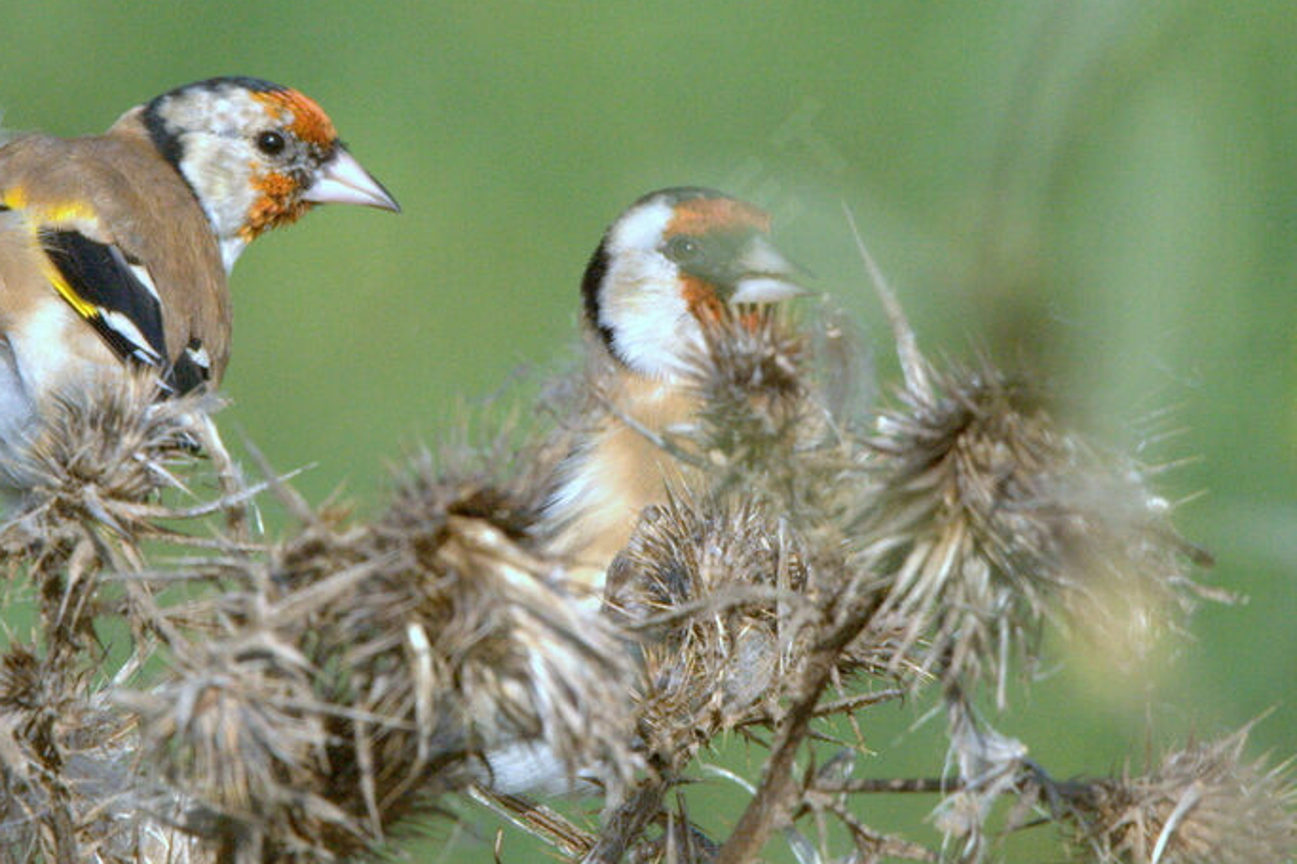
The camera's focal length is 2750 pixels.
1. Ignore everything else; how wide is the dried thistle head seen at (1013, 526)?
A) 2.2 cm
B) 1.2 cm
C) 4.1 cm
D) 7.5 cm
C
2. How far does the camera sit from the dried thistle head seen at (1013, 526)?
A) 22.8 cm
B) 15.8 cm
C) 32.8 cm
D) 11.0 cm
C
